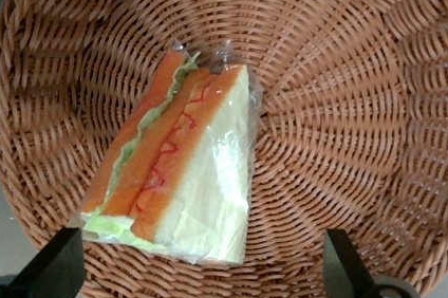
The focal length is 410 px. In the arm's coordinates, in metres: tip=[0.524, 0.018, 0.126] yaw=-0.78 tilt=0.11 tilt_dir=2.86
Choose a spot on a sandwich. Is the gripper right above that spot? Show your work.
Sandwich: pixel (178, 163)
Where the gripper would land: (221, 190)
Offset right in the image ≈ -0.016 m
Offset up in the image ≈ 0.022 m
Image right, in the arm's axes = (cos(yaw), sin(yaw)) = (cos(-0.78), sin(-0.78)) = (0.711, -0.703)
Image up, in the arm's axes = (-sin(yaw), cos(yaw)) = (0.703, 0.711)
Move = offset right × image right + offset up × image up = -0.016 × (0.711, -0.703) + 0.022 × (0.703, 0.711) = (0.004, 0.027) m
Goal = tip + move = (0.524, 0.018) + (0.004, 0.027) = (0.528, 0.045) m
Distance to move = √(0.004² + 0.027²) = 0.027 m
Lined up (within 0.02 m)? 0.027 ≥ 0.02, so no
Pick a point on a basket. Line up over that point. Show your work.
Basket: pixel (392, 57)
Where the gripper would land: (221, 190)
Offset right in the image ≈ 0.096 m
Offset up in the image ≈ 0.059 m
Image right, in the arm's axes = (cos(yaw), sin(yaw)) = (cos(-0.78), sin(-0.78)) = (0.711, -0.703)
Image up, in the arm's axes = (-sin(yaw), cos(yaw)) = (0.703, 0.711)
Move = offset right × image right + offset up × image up = 0.096 × (0.711, -0.703) + 0.059 × (0.703, 0.711) = (0.110, -0.026) m
Goal = tip + move = (0.524, 0.018) + (0.110, -0.026) = (0.634, -0.008) m
Distance to move = √(0.110² + (-0.026)²) = 0.113 m
Already lined up (within 0.02 m)? 0.113 ≥ 0.02, so no
